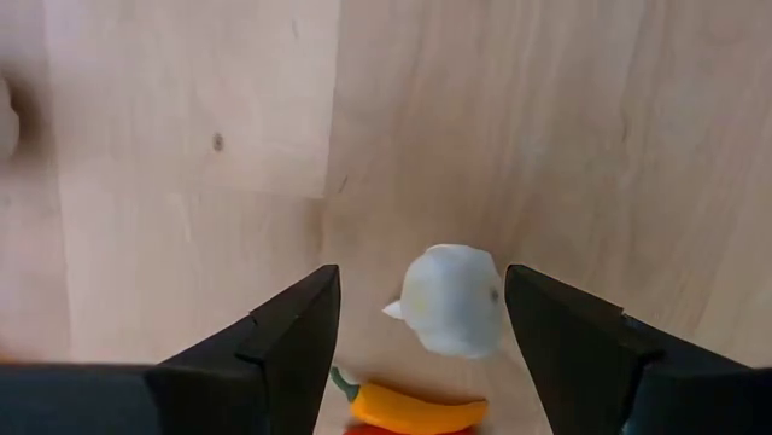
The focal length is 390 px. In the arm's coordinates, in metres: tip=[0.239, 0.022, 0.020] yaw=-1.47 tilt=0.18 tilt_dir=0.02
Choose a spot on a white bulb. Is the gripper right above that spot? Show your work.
White bulb: pixel (452, 300)
Going straight down, the gripper lands at: (425, 289)
Gap right in the image ≈ 0.008 m
Gap up in the image ≈ -0.003 m
Image right, in the arm's axes = (cos(yaw), sin(yaw)) = (cos(-1.47), sin(-1.47)) = (0.101, -0.995)
Image up, in the arm's axes = (-sin(yaw), cos(yaw)) = (0.995, 0.101)
Move = gap right · image right + gap up · image up = 0.008 · (0.101, -0.995) + (-0.003) · (0.995, 0.101) = (-0.002, -0.008) m
Target = tip + move = (0.239, 0.022) + (-0.002, -0.008) = (0.237, 0.014) m
Distance to move = √((-0.002)² + (-0.008)²) = 0.008 m
Lined up (within 0.02 m)? 0.008 < 0.02, so yes
